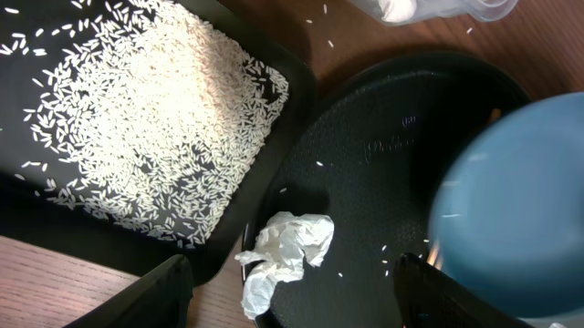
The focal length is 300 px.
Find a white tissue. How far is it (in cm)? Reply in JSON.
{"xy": [295, 237], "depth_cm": 24.3}
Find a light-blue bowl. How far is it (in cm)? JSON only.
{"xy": [516, 240], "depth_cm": 28.7}
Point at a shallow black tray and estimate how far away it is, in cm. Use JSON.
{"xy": [37, 223], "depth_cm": 19.8}
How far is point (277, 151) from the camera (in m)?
0.249
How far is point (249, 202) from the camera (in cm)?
24.5
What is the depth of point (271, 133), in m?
0.248
